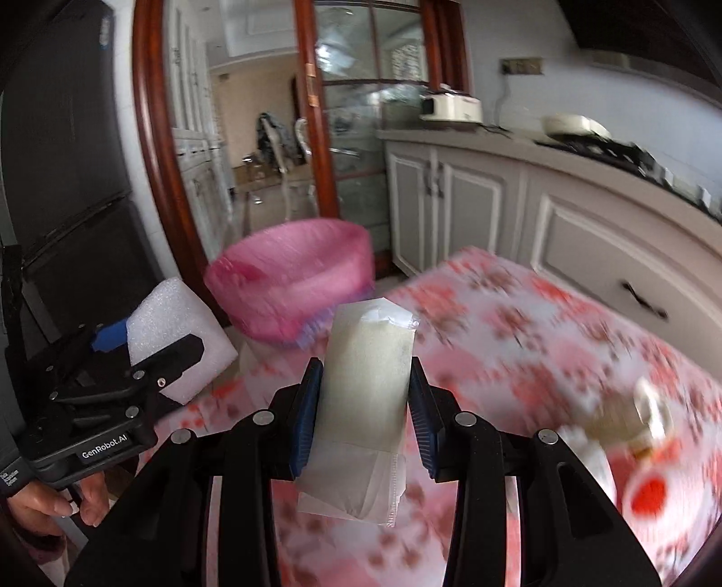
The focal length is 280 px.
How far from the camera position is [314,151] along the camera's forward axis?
44.90 inches

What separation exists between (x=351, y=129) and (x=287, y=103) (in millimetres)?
4569

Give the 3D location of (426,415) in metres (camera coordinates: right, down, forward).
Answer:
(0.020, 0.037, 0.081)

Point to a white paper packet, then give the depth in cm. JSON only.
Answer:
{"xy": [366, 398], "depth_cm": 9.6}

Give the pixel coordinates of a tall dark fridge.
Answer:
(68, 158)

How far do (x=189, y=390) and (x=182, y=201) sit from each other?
1.227 m

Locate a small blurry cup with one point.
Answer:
[645,492]

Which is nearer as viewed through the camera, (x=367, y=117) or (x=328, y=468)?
(x=328, y=468)

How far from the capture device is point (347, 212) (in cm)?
142.3

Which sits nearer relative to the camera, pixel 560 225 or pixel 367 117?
pixel 560 225

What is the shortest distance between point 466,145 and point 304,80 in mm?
820

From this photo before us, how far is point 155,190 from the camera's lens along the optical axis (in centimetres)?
85.9

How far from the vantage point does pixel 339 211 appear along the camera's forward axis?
1388 mm

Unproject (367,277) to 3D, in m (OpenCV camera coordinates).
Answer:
(0.006, -0.031, 0.396)

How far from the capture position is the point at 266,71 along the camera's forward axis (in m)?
3.689

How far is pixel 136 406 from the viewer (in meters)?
0.088

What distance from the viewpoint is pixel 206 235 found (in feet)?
5.221

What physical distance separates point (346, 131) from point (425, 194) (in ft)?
1.869

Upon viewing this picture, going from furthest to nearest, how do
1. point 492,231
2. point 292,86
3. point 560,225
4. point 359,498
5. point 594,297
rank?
point 292,86 → point 492,231 → point 560,225 → point 594,297 → point 359,498

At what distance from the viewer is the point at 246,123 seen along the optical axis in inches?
165.61
